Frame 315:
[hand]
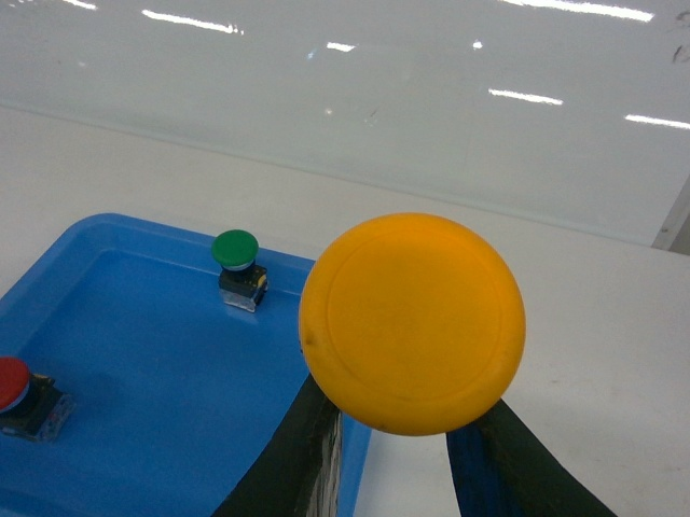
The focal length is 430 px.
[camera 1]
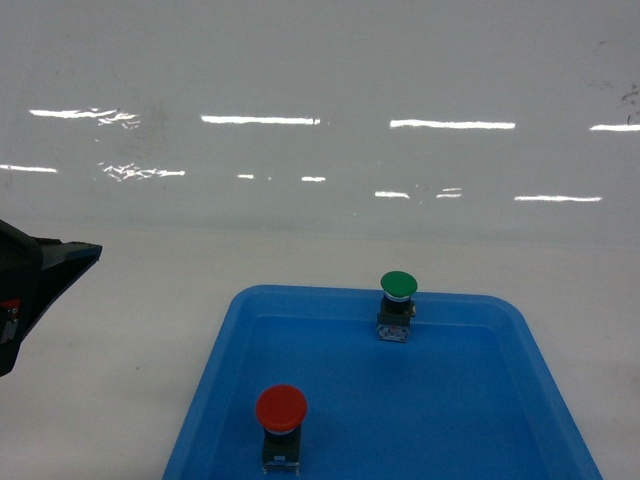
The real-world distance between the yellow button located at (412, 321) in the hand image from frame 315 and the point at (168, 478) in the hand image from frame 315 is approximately 12.2 inches.
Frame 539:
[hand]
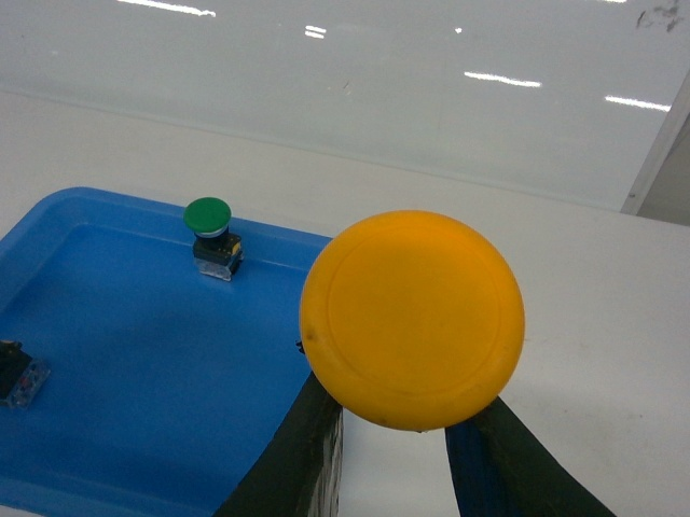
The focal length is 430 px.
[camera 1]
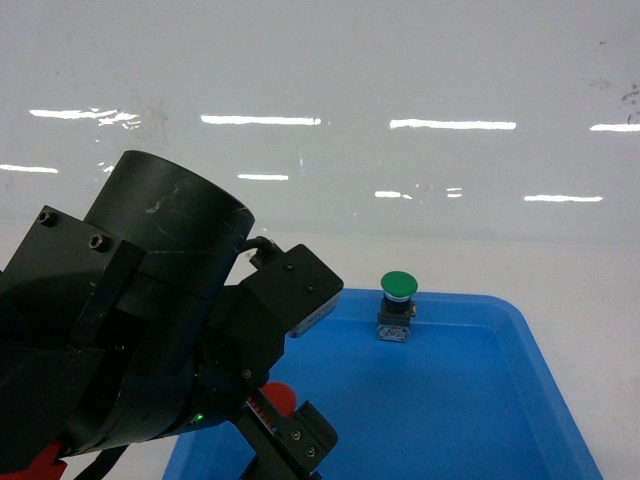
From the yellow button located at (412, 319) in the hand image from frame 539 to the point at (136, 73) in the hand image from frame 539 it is 23.8 inches.
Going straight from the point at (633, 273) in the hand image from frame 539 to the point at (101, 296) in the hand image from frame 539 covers 20.6 inches.
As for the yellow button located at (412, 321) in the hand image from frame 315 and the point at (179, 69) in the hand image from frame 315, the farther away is the point at (179, 69) in the hand image from frame 315.
